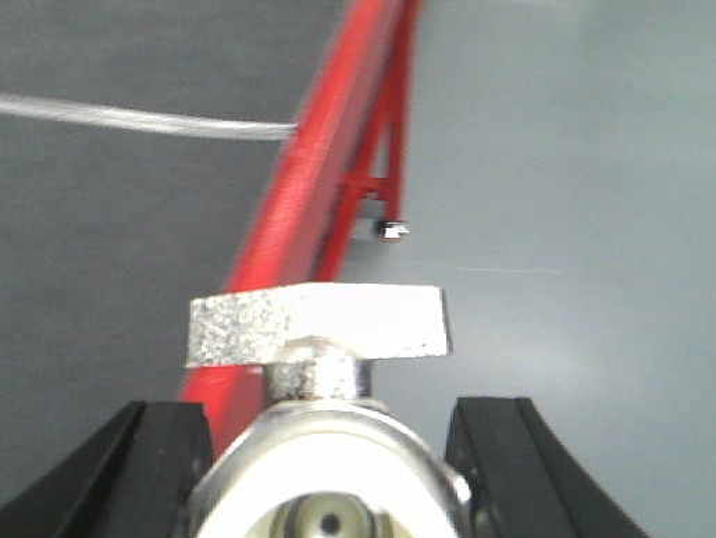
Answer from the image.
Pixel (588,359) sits 141cm from the camera.
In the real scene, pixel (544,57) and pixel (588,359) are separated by 107cm, point to point.
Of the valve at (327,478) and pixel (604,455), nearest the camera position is the valve at (327,478).
